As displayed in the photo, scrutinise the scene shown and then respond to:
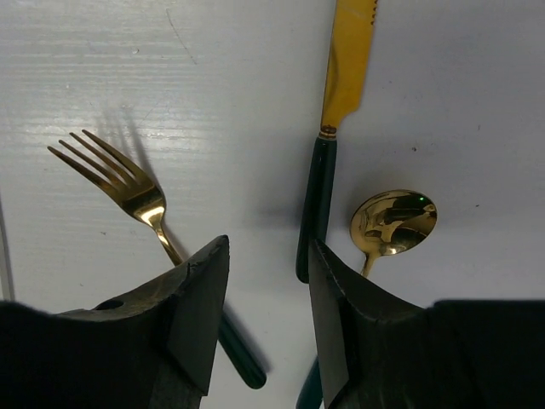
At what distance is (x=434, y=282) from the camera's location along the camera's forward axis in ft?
0.643

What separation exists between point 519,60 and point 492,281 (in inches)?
4.90

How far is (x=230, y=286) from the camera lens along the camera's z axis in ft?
0.639

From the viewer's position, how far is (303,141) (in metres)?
0.153

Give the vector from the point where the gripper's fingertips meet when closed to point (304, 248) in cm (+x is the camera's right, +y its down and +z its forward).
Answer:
(1.9, 0.6, 2.9)

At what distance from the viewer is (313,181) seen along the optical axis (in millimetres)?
158

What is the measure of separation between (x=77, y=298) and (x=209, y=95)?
5.82 inches

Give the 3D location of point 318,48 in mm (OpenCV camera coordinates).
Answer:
(16, -62, 135)

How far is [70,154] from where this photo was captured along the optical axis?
15.4 cm

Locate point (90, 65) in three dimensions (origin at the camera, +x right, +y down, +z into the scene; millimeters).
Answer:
(-78, -57, 136)

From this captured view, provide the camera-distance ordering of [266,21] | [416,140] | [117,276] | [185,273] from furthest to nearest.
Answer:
[117,276] > [416,140] > [266,21] > [185,273]

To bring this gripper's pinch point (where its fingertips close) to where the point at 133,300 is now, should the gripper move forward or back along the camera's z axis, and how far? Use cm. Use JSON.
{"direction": "back", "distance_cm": 7.1}

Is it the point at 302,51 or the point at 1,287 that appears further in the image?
the point at 1,287

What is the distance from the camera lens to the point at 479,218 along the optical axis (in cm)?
17.5

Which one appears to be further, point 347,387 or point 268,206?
point 268,206

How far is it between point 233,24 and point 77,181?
0.344 ft

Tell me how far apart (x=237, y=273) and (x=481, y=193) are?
136mm

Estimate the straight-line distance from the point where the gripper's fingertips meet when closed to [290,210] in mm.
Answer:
29

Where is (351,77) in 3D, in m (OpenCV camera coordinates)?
(0.030, -0.052, 0.139)

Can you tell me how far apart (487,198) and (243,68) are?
5.38 inches

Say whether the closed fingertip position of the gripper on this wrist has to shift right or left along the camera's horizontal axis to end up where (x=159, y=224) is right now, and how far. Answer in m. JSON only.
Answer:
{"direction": "left", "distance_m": 0.056}

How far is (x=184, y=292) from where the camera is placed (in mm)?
84

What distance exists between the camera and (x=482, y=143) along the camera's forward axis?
0.510ft

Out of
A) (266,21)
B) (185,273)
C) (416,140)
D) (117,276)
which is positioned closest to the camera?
(185,273)

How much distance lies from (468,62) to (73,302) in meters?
0.242

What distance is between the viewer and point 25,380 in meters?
0.037
